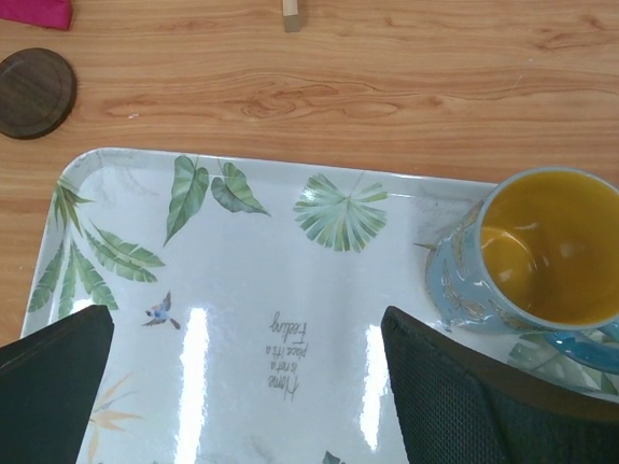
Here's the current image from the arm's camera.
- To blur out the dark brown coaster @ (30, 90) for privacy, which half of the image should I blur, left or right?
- left
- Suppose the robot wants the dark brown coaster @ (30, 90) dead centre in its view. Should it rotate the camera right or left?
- left
